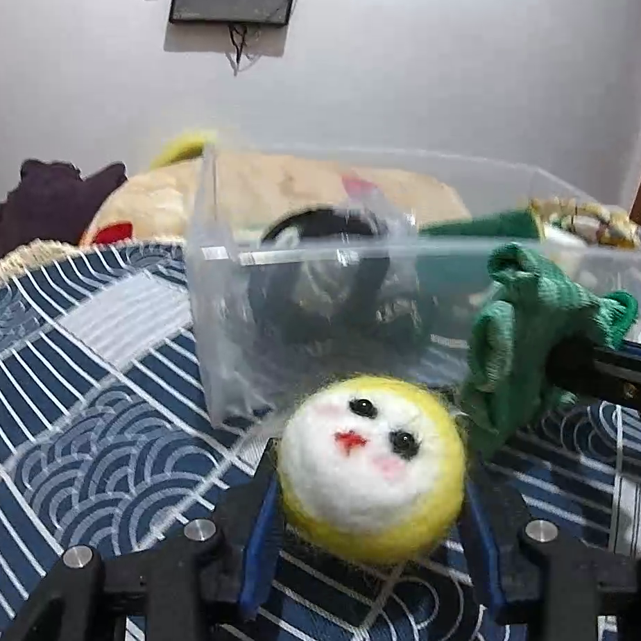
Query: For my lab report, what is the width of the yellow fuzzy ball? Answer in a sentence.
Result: Side to side, the width of the yellow fuzzy ball is about 4.5 centimeters.
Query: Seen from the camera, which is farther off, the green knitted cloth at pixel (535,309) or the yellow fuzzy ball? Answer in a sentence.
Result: Between the yellow fuzzy ball and the green knitted cloth at pixel (535,309), the one that lies farther from the camera is the green knitted cloth.
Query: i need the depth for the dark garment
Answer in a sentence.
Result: The dark garment lies at roughly 52.1 centimeters from the camera.
